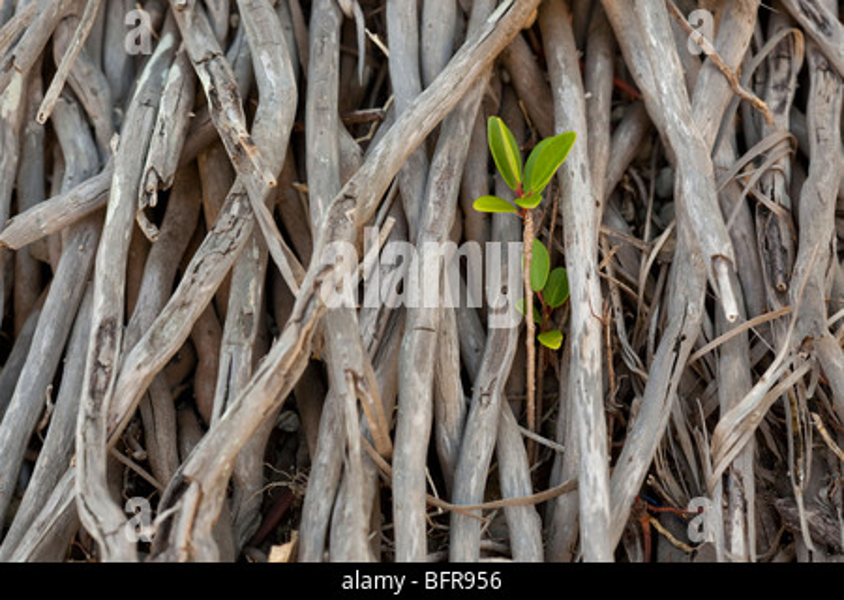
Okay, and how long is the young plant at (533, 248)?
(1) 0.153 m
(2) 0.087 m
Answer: (1)
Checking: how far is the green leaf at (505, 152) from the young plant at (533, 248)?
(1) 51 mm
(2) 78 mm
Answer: (1)
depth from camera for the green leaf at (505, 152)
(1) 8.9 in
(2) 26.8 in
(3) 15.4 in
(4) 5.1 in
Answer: (2)
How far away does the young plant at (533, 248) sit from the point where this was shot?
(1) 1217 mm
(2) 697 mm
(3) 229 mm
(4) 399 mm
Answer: (2)
